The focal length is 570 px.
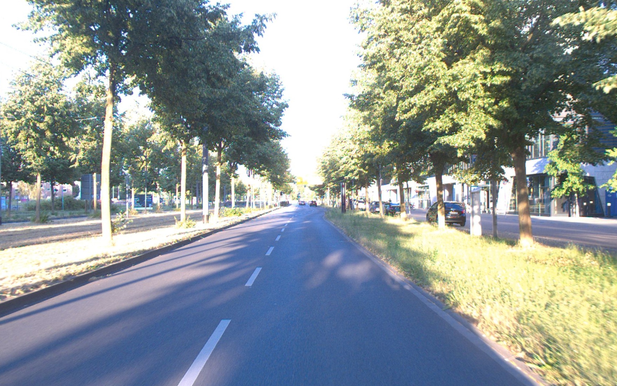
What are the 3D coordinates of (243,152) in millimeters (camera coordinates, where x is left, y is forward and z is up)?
(6146, 53888, 3648)

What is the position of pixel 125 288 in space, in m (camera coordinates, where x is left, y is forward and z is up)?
(3.08, 9.57, -1.53)

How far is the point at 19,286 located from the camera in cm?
843

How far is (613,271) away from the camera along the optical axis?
10476 mm

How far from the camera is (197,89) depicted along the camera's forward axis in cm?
1679

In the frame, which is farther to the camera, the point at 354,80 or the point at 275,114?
the point at 275,114

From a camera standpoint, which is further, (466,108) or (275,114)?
(275,114)

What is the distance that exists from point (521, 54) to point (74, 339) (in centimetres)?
1133

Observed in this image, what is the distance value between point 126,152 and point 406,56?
39.1m

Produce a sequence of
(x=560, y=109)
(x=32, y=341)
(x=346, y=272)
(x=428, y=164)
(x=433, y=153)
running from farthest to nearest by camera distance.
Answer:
(x=433, y=153), (x=428, y=164), (x=560, y=109), (x=346, y=272), (x=32, y=341)

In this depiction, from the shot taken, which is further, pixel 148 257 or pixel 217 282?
pixel 148 257

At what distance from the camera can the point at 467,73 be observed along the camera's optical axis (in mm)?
13296

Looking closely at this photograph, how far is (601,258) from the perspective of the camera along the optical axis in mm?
12494

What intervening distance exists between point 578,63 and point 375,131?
1290cm

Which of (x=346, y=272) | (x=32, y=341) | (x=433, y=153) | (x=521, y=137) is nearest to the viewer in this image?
(x=32, y=341)

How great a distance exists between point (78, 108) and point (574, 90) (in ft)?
99.5

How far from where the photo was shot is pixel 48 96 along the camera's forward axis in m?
35.6

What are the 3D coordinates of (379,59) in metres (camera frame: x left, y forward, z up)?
(-1.91, 15.21, 3.43)

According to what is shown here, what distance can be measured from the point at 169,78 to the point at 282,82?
1860 centimetres

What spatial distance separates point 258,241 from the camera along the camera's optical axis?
20.4 metres

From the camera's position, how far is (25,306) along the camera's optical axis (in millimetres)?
7931

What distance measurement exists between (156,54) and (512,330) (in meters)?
13.7

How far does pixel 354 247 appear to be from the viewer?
18.7 m
